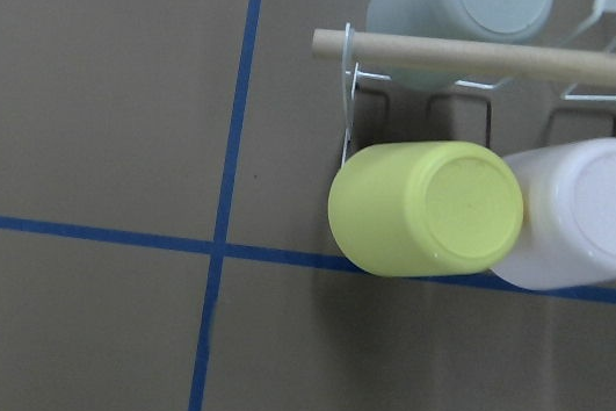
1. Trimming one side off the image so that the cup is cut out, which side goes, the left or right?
right
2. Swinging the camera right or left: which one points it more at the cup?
right
